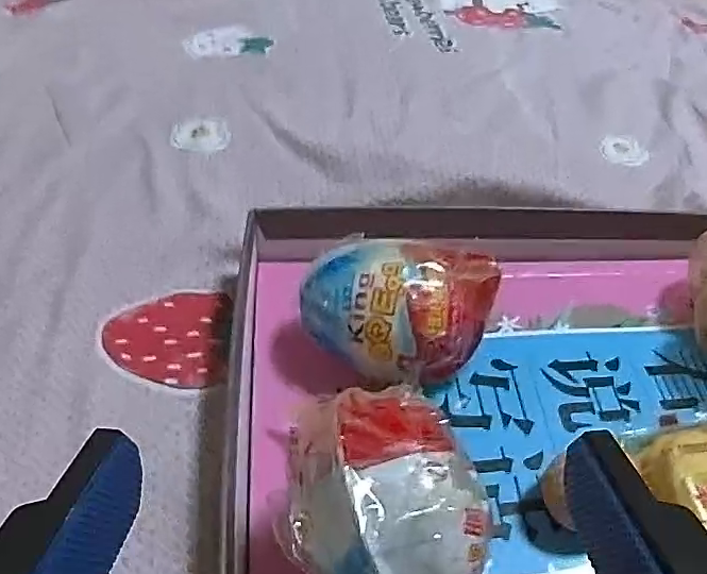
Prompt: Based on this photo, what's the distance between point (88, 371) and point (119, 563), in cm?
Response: My estimate is 8.9 centimetres.

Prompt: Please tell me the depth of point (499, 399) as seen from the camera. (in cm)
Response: Maybe 26.5 centimetres.

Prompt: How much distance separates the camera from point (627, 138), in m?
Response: I'd say 0.419 metres.

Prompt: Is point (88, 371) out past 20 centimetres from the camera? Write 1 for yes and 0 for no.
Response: 1

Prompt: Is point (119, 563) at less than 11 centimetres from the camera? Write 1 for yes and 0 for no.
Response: 0

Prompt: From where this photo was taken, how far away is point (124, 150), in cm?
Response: Close to 37.1 centimetres.

